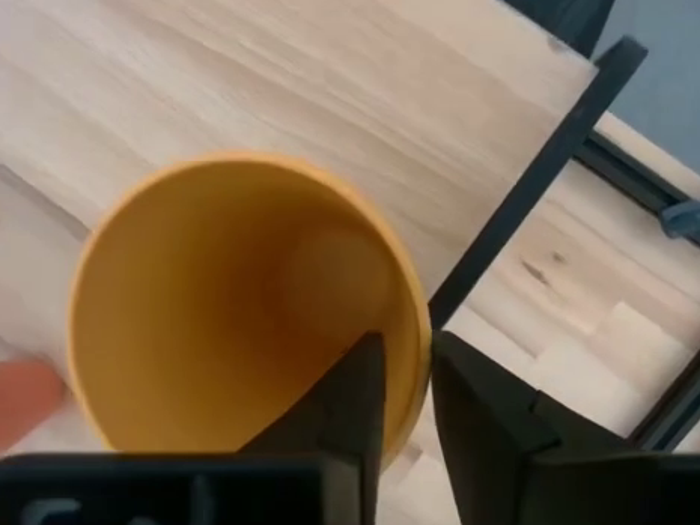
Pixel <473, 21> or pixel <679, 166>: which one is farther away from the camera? Pixel <679, 166>.
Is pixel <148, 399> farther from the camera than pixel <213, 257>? No.
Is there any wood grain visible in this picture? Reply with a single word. Yes
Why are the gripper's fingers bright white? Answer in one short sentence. The gripper's fingers are actually black, not white.
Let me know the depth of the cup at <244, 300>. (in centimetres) Approximately 17.9 centimetres.
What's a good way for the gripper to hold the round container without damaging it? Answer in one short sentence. Pinch its rim gently, with one finger inside and one outside, and avoid squeezing too hard.
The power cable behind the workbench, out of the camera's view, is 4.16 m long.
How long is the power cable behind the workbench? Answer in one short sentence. The power cable behind the workbench is 4.16 m long.
